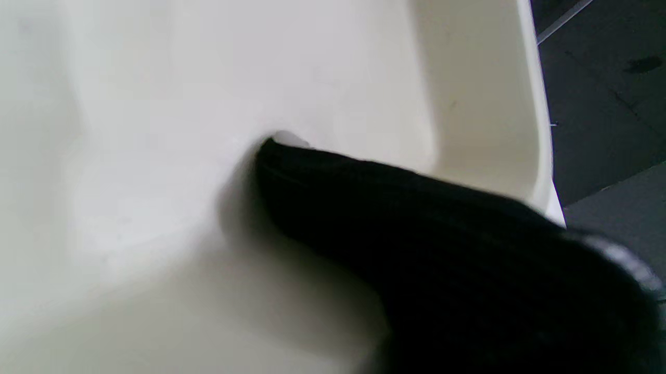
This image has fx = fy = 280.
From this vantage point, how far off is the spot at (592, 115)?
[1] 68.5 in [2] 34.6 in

1

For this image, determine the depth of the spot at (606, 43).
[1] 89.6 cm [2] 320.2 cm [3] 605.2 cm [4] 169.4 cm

4

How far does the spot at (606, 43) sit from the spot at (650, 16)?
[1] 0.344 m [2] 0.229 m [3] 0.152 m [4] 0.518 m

2

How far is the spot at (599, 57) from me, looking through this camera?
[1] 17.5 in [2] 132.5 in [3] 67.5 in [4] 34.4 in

3

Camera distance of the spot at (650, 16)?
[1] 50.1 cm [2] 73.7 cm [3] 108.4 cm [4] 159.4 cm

4

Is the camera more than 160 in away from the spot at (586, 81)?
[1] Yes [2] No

2

